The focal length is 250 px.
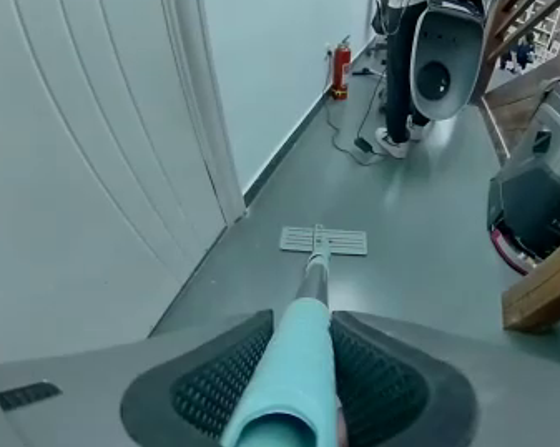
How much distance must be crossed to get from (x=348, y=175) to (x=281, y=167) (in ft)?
1.402

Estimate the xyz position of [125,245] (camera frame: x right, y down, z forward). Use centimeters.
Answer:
(-48.4, 7.7, 73.8)

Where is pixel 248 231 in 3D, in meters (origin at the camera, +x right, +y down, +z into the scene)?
(-0.161, 0.044, 1.285)

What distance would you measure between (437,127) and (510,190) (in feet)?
3.578

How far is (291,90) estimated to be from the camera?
4.721 ft

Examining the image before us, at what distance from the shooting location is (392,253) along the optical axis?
3.770ft

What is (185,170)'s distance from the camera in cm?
86.5

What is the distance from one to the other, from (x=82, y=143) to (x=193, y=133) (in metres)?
0.392

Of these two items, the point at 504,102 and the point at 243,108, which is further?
the point at 504,102

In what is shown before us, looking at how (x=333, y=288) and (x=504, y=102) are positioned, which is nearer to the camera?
(x=333, y=288)

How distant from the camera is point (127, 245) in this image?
744 mm

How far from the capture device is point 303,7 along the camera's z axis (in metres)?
1.166

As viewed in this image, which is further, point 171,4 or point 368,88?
point 368,88

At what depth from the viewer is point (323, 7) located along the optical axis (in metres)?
1.378

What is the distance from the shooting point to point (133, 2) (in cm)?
42.9

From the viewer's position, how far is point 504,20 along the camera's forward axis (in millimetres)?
1246

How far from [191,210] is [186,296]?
39.2 cm
